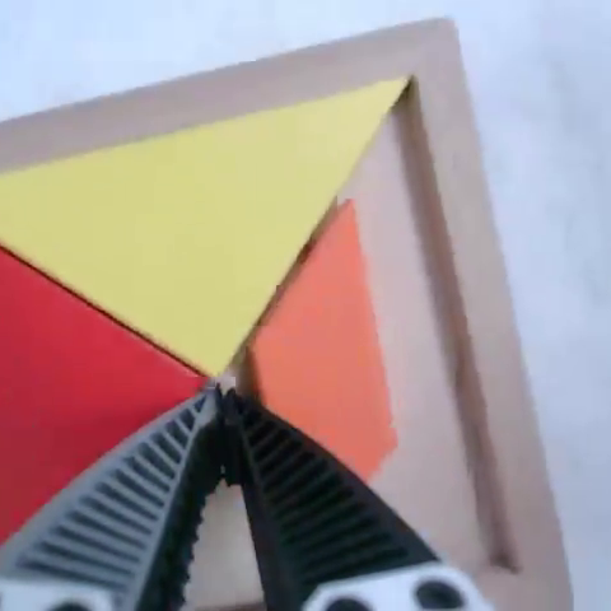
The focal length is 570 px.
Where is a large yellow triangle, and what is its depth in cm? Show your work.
Position in the image: (178, 218)
Opposite edges: (165, 135), (222, 371)
Size in the image = √((222 - 165)² + (371 - 135)²) = 243 px
True size ≈ 4.9 cm
Depth = focal length × true size / size in the image = 570 × 4.9 / 243 = 11.5 cm
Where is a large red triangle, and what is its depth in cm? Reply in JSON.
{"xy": [27, 343], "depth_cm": 11.8}
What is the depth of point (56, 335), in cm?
11.7
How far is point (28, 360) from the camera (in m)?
0.118
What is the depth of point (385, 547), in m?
0.081
